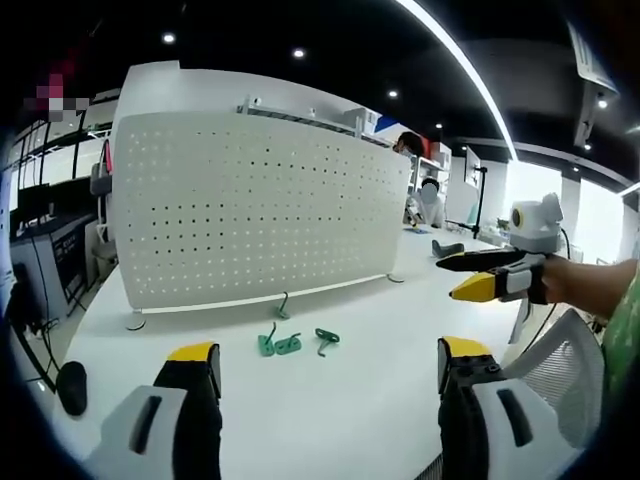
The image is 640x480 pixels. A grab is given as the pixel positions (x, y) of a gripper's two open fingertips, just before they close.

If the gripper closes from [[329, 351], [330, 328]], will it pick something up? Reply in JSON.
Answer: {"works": true}

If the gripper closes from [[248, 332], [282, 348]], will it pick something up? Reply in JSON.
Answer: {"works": true}

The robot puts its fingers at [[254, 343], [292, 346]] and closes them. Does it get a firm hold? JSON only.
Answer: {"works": false, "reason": "slips"}

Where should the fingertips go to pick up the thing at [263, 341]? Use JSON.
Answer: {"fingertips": [[248, 338], [281, 345]]}

